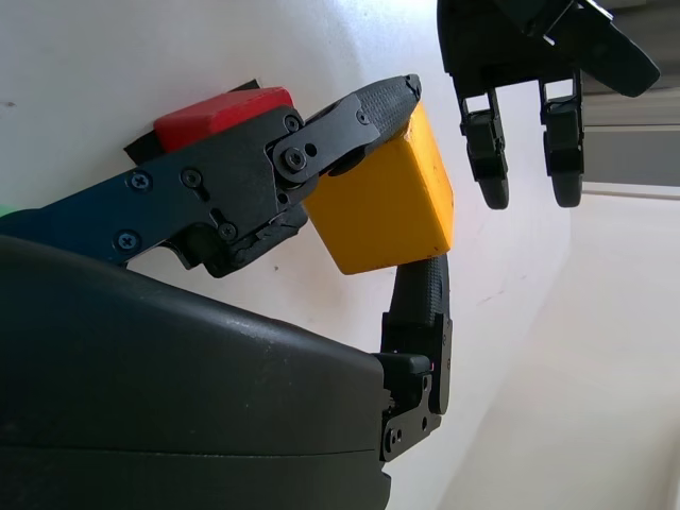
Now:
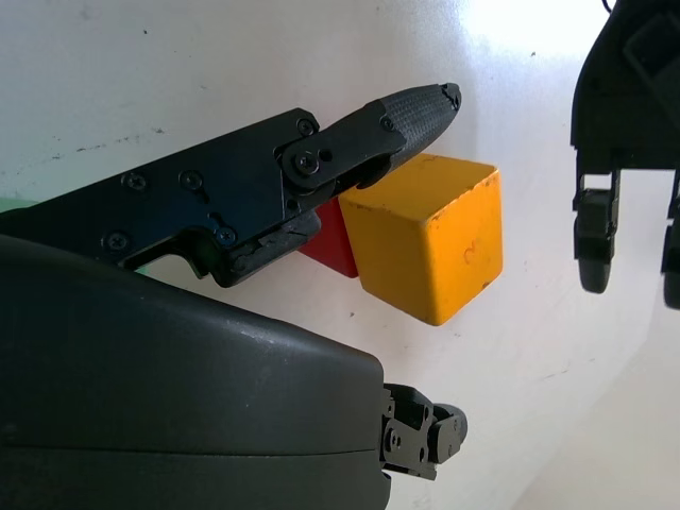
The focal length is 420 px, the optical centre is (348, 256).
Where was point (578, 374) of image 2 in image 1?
[514, 292]
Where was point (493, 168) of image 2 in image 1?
moved
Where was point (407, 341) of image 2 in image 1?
[340, 286]
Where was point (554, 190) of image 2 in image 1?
[452, 120]
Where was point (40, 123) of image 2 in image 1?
out of view
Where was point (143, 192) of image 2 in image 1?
on the gripper
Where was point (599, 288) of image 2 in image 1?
[502, 203]
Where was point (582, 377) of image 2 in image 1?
[518, 294]
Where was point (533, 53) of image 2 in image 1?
out of view
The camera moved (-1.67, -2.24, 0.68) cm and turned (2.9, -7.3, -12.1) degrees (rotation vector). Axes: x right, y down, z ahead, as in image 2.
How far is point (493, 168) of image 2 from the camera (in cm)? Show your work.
Same point in image 1: it moved, so can't triangulate
Depth: about 15.9 cm
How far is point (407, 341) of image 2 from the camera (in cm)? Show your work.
Same point in image 1: (340, 286)
Lens distortion: small
With the camera's turn undone = (340, 286) rotated by (-2.9, 7.3, 12.1) degrees = (385, 311)
Shift in y = 311 - 341 = -30 px
Pixels from centre = 311 - 256 = 55 px
Depth = (focal length * move down - pixels from centre * move ahead) / shift = (420 * (-2.24) - 55 * 0.68) / (-30) = (-940.8 - 37.4) / (-30) = -978.2 / (-30) = 32.6 cm
